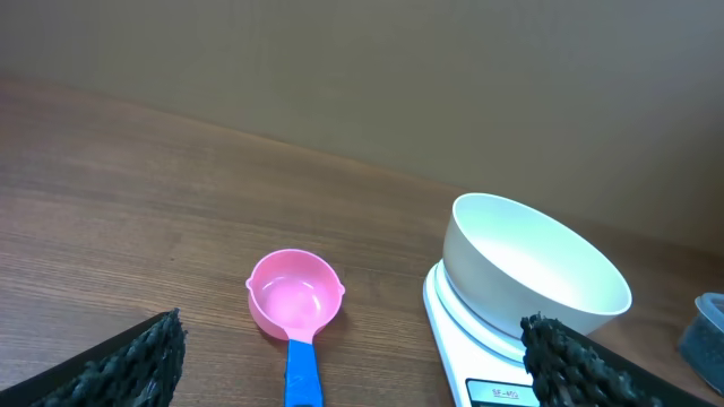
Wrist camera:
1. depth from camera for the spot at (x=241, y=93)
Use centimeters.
56.4 cm.
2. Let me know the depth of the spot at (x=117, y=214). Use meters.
0.343 m.
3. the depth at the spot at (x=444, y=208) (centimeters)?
58.2 cm.
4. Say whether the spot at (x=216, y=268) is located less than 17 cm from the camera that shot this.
No.
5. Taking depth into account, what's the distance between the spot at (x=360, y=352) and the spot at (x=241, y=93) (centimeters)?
43.5 cm.
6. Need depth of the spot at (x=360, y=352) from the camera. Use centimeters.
30.0 cm.
